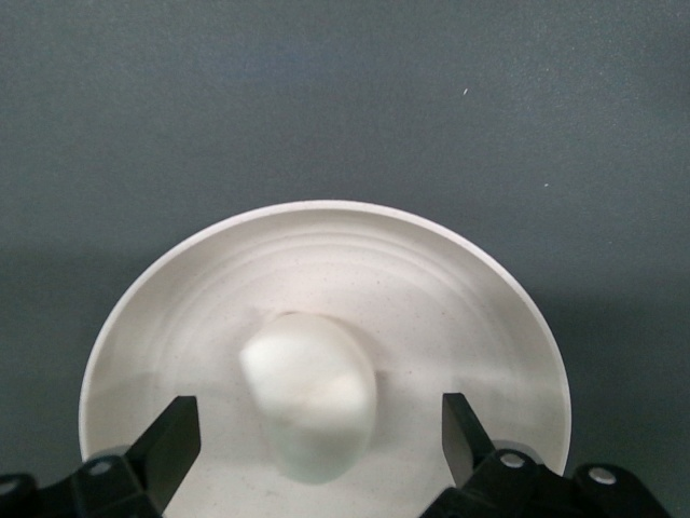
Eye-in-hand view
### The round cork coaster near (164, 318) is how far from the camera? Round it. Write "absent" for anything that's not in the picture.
absent

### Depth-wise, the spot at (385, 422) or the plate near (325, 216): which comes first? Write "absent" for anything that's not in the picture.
The plate near (325, 216) sits closer.

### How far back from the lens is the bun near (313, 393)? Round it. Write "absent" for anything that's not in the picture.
Its depth is about 18 cm.

